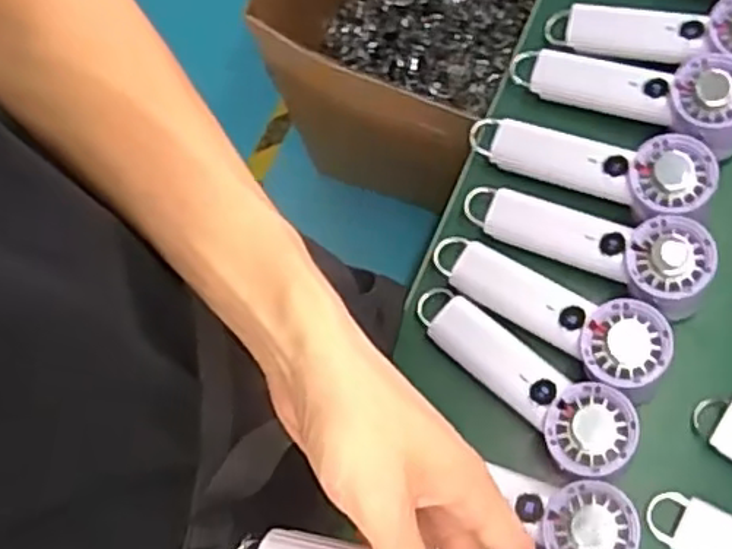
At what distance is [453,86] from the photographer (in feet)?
4.636

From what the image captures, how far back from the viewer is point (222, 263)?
35.9 cm

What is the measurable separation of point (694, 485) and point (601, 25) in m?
0.389

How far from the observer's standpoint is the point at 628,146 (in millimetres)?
626

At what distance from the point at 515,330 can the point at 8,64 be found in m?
0.386

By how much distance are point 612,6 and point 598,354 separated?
0.315m

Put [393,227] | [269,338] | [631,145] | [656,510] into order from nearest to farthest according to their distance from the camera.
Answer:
[269,338]
[656,510]
[631,145]
[393,227]

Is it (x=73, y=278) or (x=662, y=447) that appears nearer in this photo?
(x=73, y=278)

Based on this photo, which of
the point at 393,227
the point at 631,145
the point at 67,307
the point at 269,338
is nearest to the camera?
the point at 67,307

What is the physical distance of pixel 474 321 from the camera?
62.2 centimetres

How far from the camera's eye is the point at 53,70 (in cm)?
36.3

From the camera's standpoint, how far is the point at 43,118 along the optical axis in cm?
37.4

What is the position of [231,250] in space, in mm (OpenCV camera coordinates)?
(-55, -10, 359)

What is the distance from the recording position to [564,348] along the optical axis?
0.599m

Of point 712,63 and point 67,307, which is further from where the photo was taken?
point 712,63

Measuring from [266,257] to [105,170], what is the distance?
0.081 m

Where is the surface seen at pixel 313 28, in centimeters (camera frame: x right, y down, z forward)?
(-8.3, -41.7, 142.0)

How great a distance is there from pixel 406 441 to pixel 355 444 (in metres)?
0.023

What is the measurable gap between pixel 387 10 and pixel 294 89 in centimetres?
36.5

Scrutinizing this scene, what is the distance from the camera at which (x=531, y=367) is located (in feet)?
1.934

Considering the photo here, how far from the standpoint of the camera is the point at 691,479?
57.6cm

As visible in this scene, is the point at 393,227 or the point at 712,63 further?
the point at 393,227

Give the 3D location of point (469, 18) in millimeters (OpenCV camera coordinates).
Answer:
(190, -459, 1462)
